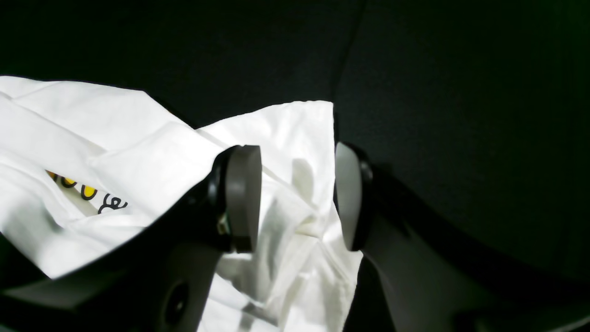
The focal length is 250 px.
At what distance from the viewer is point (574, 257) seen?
0.674 feet

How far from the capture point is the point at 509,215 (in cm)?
21.8

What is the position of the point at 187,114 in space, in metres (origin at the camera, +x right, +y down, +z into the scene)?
(-0.112, -0.054, 0.260)

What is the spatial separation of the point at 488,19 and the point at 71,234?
0.470m

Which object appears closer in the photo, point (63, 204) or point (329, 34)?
point (63, 204)

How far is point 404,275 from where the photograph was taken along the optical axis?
0.068m

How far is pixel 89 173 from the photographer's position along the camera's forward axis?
214mm

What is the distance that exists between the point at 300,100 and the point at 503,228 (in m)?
0.216

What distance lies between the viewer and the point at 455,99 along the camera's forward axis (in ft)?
0.835

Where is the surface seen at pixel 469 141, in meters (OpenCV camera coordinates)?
(0.166, -0.024, 0.240)

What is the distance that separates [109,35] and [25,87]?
106mm

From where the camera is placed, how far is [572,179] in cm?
22.5

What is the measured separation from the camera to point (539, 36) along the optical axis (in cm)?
27.7

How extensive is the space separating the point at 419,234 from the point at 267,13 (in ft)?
1.050

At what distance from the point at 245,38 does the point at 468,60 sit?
246mm

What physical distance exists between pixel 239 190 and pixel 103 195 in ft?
0.643

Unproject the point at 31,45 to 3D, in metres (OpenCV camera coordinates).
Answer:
(-0.322, -0.146, 0.300)

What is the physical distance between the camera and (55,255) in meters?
0.196

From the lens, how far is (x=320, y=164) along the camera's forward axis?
21.1 cm
